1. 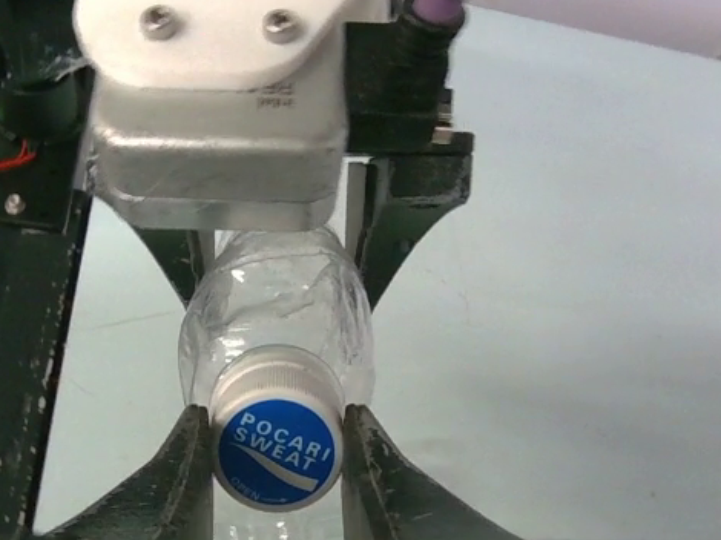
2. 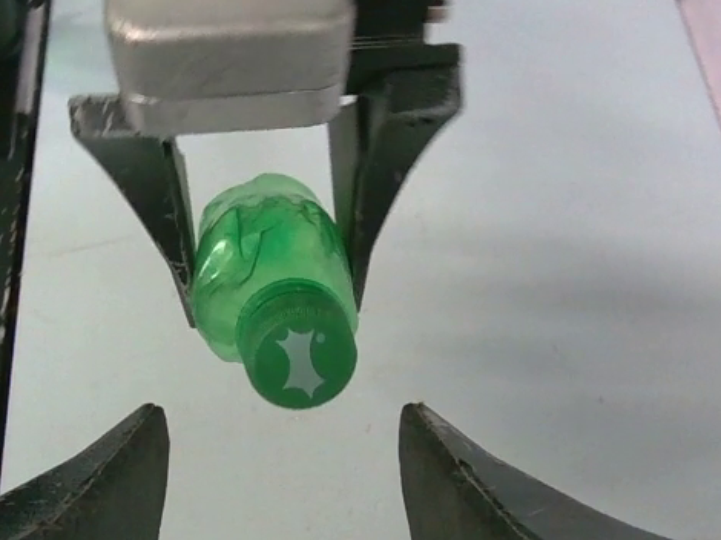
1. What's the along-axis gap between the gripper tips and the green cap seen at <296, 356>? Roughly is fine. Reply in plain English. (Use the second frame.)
The fingertips would draw even with the green cap seen at <296, 356> after a forward move of 23 millimeters.
